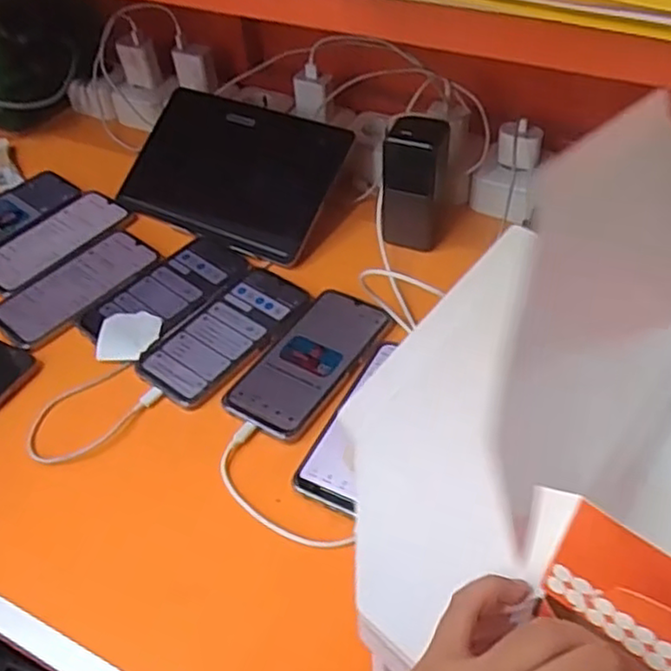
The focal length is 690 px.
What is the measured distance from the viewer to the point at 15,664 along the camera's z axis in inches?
37.48

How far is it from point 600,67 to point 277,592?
0.553 m

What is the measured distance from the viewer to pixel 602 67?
0.422 metres

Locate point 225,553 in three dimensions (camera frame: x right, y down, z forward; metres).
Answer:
(-0.109, 0.216, 0.677)

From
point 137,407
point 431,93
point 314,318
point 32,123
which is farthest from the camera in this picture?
point 32,123

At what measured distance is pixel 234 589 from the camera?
0.686m

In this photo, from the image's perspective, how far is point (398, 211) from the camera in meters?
0.744

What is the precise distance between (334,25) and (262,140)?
0.877 ft

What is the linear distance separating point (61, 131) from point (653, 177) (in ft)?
2.559

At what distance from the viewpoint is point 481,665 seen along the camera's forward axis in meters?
0.265

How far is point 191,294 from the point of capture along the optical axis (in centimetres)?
67.6

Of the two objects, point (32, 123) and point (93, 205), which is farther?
point (32, 123)

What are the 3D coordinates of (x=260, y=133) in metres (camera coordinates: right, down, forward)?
(-0.083, -0.224, 0.760)

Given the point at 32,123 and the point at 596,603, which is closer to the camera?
the point at 596,603

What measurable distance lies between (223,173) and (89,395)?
29.1 centimetres

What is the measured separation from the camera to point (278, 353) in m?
0.624

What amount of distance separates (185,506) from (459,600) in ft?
1.362

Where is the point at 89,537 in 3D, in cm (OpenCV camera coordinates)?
(-22.2, 18.3, 61.6)

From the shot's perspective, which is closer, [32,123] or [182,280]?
[182,280]

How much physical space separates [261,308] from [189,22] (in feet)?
1.295

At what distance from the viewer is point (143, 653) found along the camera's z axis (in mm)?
659

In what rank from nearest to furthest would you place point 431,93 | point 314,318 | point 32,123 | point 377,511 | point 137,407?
point 377,511 < point 137,407 < point 314,318 < point 431,93 < point 32,123

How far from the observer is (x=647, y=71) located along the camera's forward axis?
404mm
